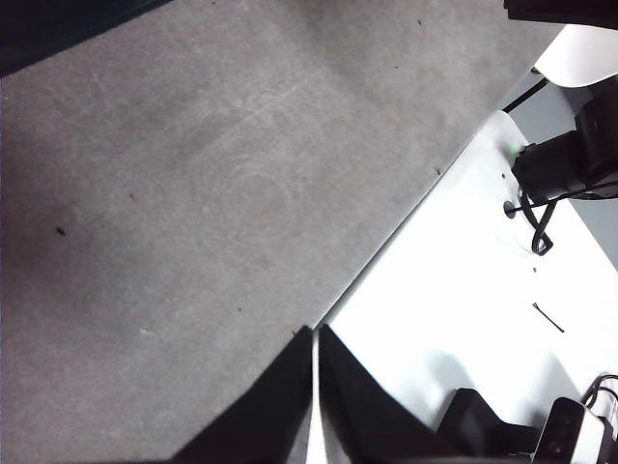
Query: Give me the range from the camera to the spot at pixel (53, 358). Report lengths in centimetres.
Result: 22.8 centimetres
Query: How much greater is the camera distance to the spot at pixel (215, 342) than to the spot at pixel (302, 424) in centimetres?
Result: 17.7 centimetres
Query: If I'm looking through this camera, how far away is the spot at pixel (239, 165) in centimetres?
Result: 30.8 centimetres
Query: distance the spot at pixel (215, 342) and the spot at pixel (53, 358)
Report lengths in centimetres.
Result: 8.7 centimetres
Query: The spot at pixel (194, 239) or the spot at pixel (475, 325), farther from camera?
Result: the spot at pixel (475, 325)
